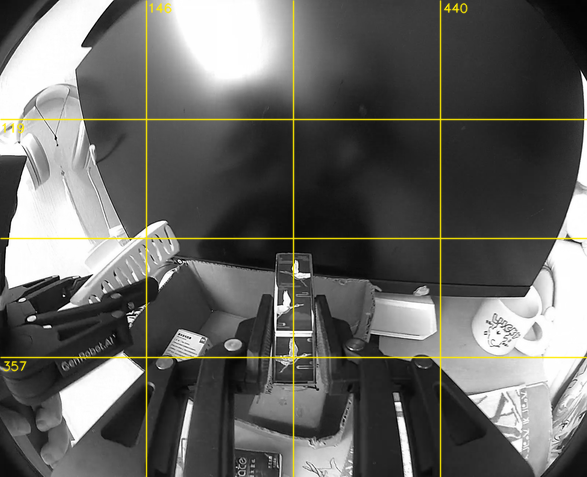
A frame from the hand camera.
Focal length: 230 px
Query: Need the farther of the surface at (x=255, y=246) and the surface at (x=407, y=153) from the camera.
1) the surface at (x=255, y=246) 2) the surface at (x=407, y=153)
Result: 1)
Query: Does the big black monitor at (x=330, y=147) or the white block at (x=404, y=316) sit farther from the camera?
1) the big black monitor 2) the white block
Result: 2)
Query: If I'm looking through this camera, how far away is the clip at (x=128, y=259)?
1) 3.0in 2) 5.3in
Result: 2)
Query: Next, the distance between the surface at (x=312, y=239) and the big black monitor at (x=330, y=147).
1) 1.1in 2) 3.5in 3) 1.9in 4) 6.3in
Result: 2)
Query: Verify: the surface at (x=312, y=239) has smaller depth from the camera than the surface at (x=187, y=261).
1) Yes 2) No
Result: 1)
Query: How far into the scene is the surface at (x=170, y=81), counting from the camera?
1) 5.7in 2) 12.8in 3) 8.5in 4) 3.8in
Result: 1)
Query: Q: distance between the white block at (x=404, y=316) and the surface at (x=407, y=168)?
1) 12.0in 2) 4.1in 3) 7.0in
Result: 3)
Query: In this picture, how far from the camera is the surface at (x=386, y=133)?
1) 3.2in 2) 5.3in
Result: 2)
